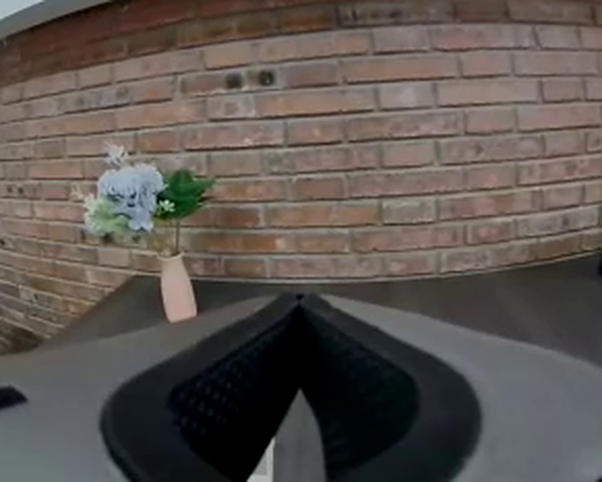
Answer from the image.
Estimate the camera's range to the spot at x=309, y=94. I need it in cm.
Roughly 56.8 cm.
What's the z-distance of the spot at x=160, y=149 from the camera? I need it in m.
Roughly 0.650 m.
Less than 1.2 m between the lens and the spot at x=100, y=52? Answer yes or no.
Yes.
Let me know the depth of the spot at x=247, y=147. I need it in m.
Roughly 0.624 m.
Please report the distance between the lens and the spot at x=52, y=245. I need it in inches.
Roughly 31.5 in.
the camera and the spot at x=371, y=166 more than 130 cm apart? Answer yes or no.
No.
